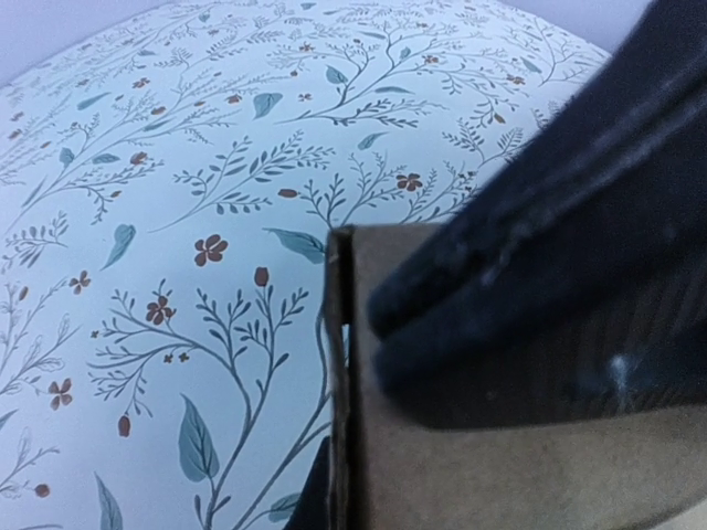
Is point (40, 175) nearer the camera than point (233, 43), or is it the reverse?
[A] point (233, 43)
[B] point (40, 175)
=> B
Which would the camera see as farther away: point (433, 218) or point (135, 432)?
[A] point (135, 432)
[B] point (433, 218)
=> B
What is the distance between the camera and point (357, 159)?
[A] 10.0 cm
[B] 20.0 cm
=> B
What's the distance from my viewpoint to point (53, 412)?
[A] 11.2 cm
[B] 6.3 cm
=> A
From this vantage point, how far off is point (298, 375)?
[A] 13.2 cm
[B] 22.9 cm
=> A
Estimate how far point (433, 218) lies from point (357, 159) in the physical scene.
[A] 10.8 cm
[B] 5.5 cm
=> B
